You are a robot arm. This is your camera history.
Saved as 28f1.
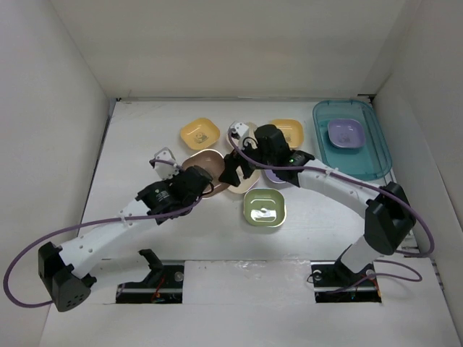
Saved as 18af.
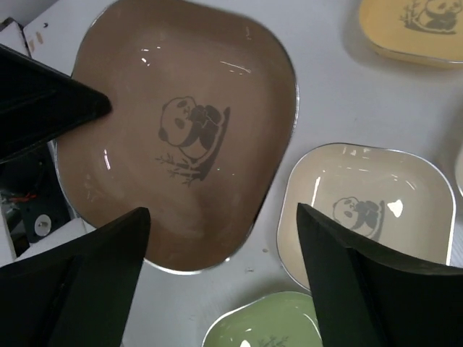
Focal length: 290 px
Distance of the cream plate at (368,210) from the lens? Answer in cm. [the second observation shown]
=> 28.6 cm
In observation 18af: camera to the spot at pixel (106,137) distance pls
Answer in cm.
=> 19.9 cm
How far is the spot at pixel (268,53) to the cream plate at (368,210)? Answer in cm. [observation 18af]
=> 20.4 cm
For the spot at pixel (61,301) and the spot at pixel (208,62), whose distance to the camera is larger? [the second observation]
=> the spot at pixel (208,62)
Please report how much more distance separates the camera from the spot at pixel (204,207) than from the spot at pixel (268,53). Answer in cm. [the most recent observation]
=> 2.9 cm
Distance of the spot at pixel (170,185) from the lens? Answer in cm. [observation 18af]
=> 19.2 cm
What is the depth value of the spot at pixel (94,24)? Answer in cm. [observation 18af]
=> 16.7 cm
